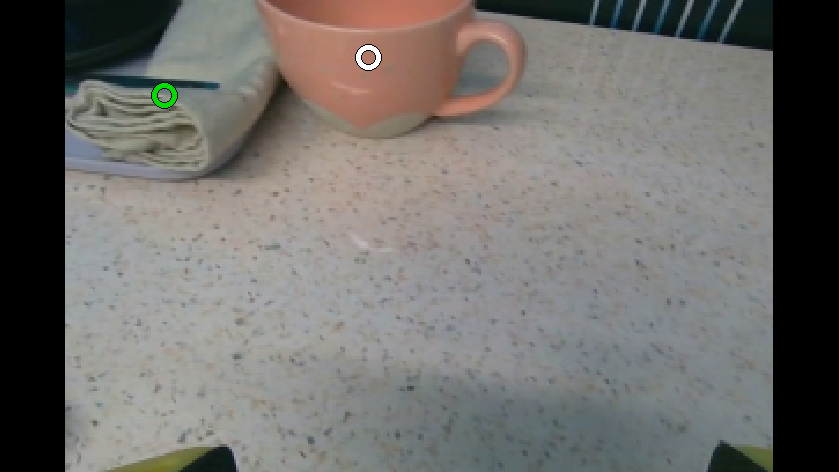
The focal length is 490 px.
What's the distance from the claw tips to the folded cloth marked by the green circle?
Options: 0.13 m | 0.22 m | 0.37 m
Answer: 0.22 m
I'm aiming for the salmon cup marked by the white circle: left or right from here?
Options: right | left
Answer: left
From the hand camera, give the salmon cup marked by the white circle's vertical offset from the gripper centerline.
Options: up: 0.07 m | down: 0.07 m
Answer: up: 0.07 m
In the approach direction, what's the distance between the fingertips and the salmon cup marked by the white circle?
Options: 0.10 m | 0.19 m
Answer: 0.19 m
